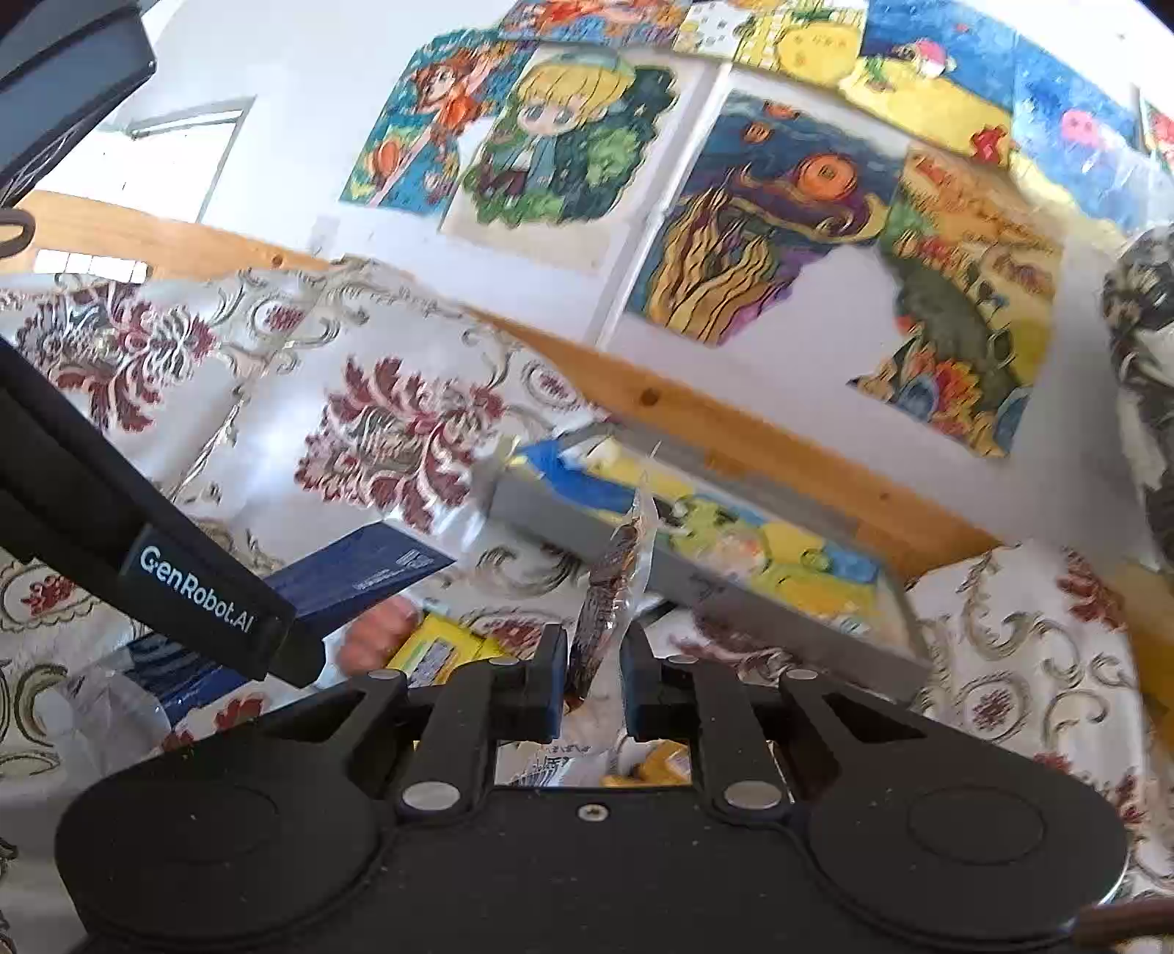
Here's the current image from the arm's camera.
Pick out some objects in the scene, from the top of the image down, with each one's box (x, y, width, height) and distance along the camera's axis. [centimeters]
1. colorful painting: [340, 30, 194, 186]; 73.1 cm
2. colorful painting: [442, 48, 235, 224]; 66.3 cm
3. colorful painting: [629, 92, 272, 253]; 59.8 cm
4. colorful painting: [850, 150, 212, 306]; 53.4 cm
5. gray box: [489, 462, 442, 240]; 39.9 cm
6. dark blue package: [125, 523, 328, 203]; 17.7 cm
7. yellow package: [387, 613, 121, 75]; 28.0 cm

